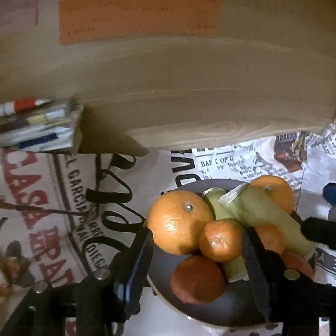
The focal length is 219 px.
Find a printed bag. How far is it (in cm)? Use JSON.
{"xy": [19, 214], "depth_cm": 16.8}
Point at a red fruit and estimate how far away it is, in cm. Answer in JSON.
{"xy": [197, 279], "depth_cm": 16.3}
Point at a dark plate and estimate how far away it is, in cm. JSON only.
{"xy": [166, 290], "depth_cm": 17.7}
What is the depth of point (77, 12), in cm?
17.2
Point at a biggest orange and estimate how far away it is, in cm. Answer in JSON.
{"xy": [177, 221], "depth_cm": 19.3}
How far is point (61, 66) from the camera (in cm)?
20.7
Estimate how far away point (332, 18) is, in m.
0.26
